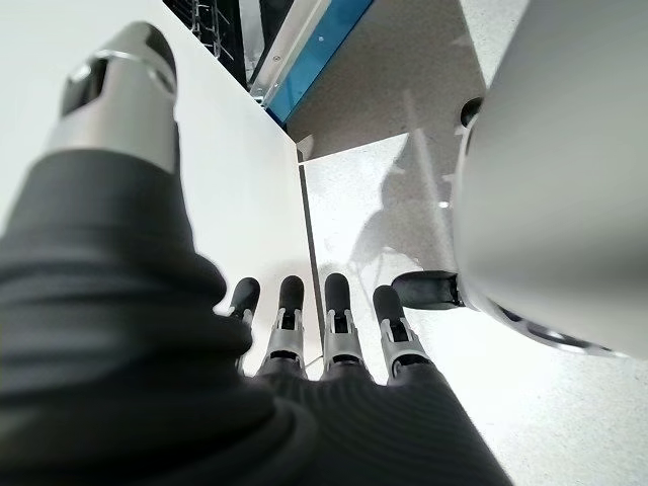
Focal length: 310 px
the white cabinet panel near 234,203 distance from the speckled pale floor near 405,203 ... 34.0cm
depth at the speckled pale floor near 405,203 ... 58.8cm
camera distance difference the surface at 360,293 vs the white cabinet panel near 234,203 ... 19.2cm
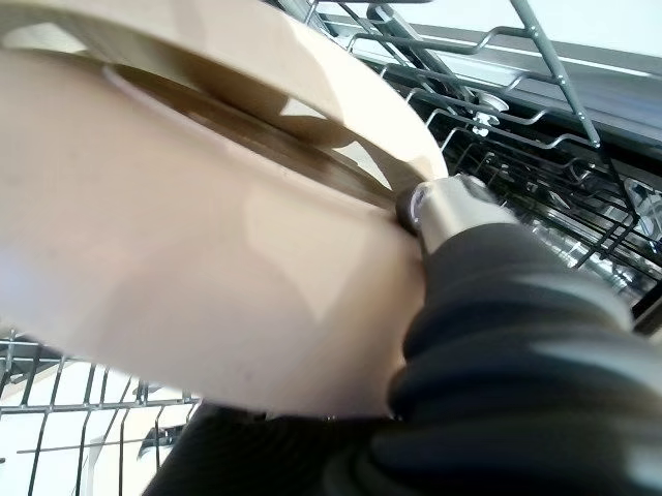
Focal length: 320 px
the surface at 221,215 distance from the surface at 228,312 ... 2.1cm
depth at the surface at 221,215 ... 7.0cm
